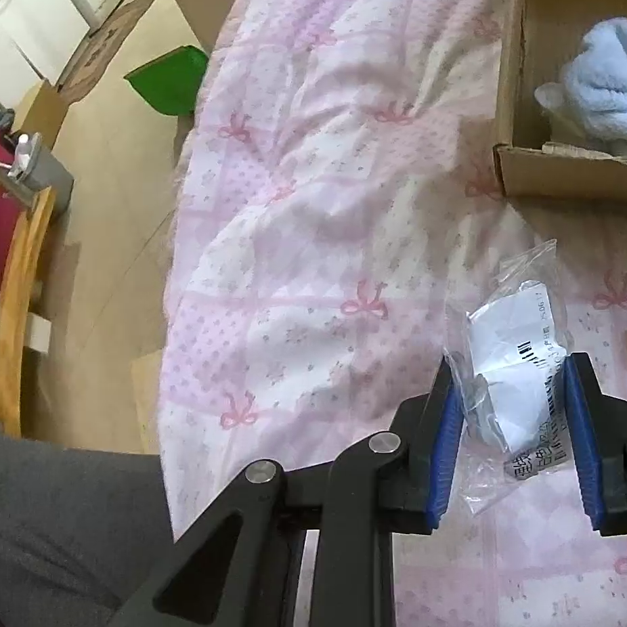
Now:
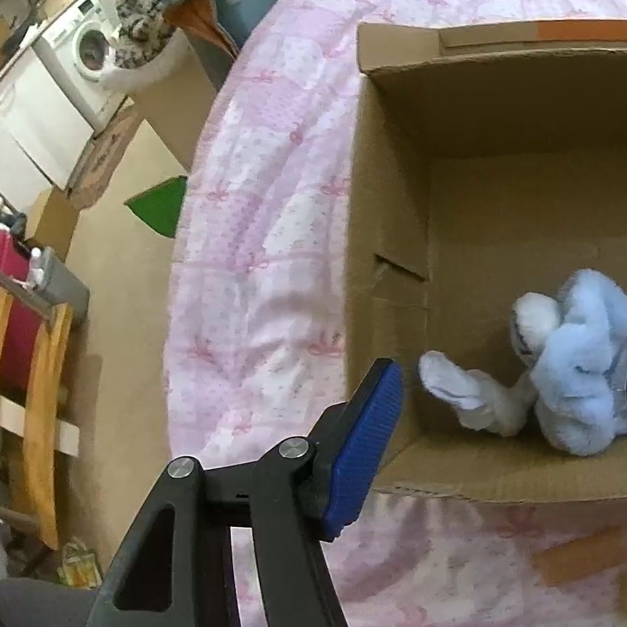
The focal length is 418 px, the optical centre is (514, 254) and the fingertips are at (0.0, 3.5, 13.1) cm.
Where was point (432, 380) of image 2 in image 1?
[549, 103]
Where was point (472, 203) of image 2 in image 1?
out of view
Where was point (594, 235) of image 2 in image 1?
out of view
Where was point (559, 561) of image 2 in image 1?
out of view
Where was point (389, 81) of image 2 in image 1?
out of view
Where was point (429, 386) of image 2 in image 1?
[546, 106]
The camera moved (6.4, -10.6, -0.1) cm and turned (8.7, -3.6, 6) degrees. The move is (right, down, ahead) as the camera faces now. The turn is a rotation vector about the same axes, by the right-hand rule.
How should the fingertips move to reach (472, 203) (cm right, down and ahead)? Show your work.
In image 1: out of view, so can't triangulate
Estimated depth ≈ 26.3 cm
Right of the camera = (x - centre x) × depth / focal length = (472 - 514) × 26.3 / 418 = -2.6 cm
Down from the camera = (y - centre y) × depth / focal length = (203 - 254) × 26.3 / 418 = -3.2 cm
Offset = (right, down, depth) - fingertips = (-2.6, -3.2, 26.3) - (0.0, 3.5, 13.1) = (-2.6, -6.7, 13.2) cm
Between the fingers? no
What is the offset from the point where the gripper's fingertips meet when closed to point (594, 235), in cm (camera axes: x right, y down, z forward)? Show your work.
In image 1: out of view, so can't triangulate
Estimated depth ≈ 25.2 cm
Right of the camera = (x - centre x) × depth / focal length = (594 - 514) × 25.2 / 418 = 4.8 cm
Down from the camera = (y - centre y) × depth / focal length = (235 - 254) × 25.2 / 418 = -1.1 cm
Offset = (right, down, depth) - fingertips = (4.8, -1.1, 25.2) - (0.0, 3.5, 13.1) = (4.8, -4.6, 12.1) cm
Between the fingers? no
